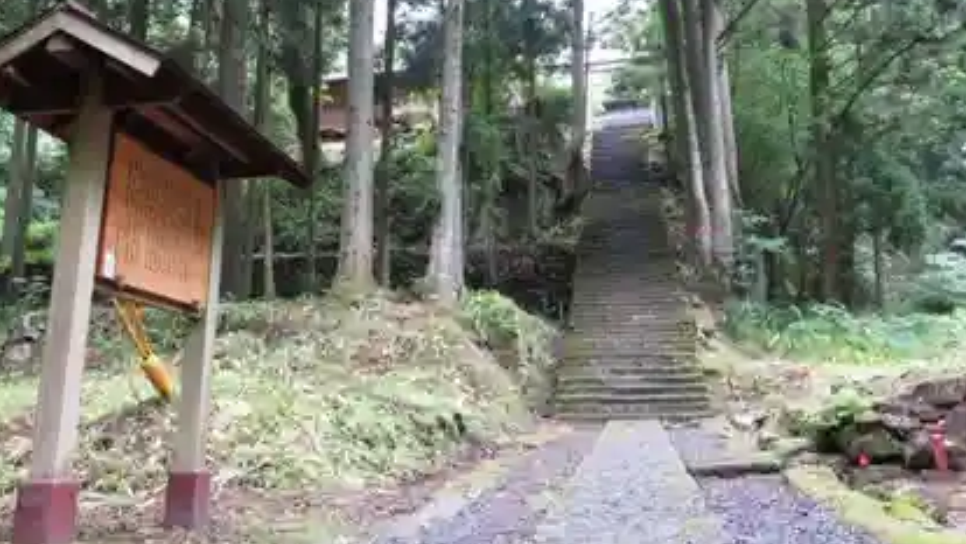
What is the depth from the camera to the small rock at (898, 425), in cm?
824.2
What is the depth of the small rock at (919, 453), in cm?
791.4
